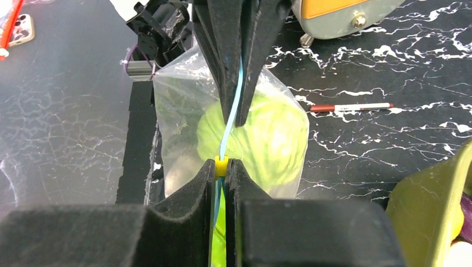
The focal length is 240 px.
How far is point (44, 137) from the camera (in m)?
0.449
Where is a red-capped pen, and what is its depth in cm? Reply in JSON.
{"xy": [316, 108], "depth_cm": 42.1}
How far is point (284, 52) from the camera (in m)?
0.474
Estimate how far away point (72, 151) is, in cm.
43.4
